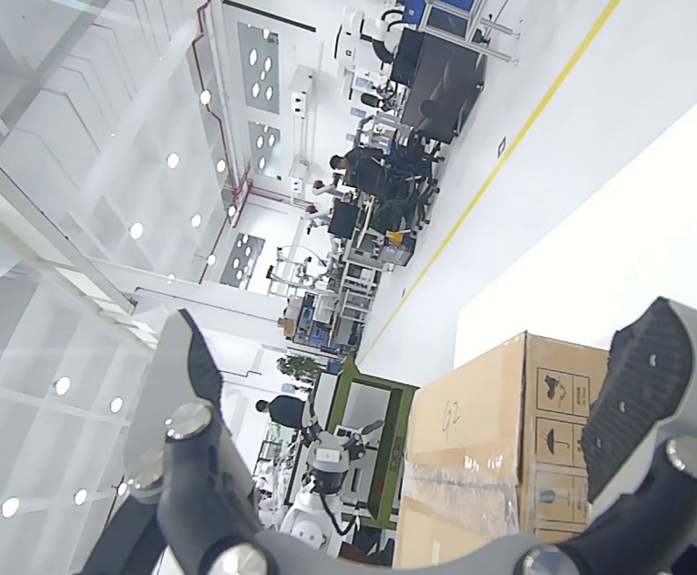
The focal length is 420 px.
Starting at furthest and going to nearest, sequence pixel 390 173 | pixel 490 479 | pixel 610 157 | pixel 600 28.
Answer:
pixel 390 173
pixel 600 28
pixel 610 157
pixel 490 479

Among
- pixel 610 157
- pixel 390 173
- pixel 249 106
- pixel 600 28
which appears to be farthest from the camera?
pixel 249 106

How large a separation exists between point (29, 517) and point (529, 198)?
6.350 meters

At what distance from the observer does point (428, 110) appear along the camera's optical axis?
428.1 centimetres

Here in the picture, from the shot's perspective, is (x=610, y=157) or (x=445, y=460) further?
(x=610, y=157)

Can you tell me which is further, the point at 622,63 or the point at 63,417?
the point at 63,417

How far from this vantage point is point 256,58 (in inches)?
247.25

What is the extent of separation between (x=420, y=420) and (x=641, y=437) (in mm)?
530

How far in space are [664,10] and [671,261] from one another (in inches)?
70.78

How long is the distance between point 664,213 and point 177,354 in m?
0.496

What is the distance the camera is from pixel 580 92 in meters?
2.035

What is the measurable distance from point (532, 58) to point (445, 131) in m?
1.587

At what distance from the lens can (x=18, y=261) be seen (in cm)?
478.1

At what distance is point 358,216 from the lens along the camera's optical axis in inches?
213.75

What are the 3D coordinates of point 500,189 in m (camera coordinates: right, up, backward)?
(1.070, 0.709, -2.901)

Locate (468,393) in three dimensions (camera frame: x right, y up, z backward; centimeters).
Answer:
(12.2, -11.1, -42.2)

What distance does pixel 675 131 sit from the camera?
0.410 meters

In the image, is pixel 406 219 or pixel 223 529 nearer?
pixel 223 529

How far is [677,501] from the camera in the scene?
0.183ft

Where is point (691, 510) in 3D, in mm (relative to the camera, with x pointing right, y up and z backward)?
(53, -35, -55)

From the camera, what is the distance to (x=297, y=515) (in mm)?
703

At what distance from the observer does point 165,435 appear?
88 millimetres

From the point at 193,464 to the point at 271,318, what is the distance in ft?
20.940
